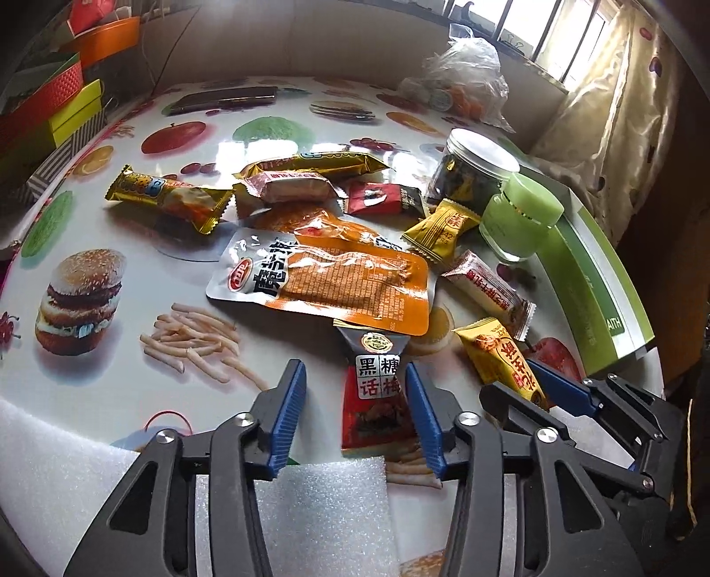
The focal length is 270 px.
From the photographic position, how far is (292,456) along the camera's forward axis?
10.6 centimetres

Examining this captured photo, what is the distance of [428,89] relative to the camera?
401 mm

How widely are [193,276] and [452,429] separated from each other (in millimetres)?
153

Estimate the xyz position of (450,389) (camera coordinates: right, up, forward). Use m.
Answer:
(0.054, -0.050, 0.137)

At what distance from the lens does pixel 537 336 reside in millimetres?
169

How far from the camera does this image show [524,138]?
589 mm

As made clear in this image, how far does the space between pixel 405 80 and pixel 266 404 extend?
571 millimetres

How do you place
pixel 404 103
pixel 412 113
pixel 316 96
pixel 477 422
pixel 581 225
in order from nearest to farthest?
pixel 477 422, pixel 581 225, pixel 316 96, pixel 412 113, pixel 404 103

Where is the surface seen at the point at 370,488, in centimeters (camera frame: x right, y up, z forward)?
(0.8, -8.4, 9.9)

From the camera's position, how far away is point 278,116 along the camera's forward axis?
27.5cm

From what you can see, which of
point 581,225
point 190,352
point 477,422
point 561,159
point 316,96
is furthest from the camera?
point 561,159

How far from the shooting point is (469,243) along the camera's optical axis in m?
0.204

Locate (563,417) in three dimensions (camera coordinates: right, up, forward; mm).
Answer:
(141, -80, 129)

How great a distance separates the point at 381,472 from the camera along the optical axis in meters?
0.104

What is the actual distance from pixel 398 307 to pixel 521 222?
4.95 inches

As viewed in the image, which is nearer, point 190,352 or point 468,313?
point 190,352

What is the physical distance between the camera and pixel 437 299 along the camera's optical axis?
16.7cm

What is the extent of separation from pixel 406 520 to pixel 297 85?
0.570 meters

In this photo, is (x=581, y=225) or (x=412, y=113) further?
(x=412, y=113)

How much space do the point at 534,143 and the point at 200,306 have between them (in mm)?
915

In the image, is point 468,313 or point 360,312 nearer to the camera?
point 360,312

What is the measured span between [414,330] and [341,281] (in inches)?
1.70

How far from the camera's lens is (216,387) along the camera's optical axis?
0.115 metres
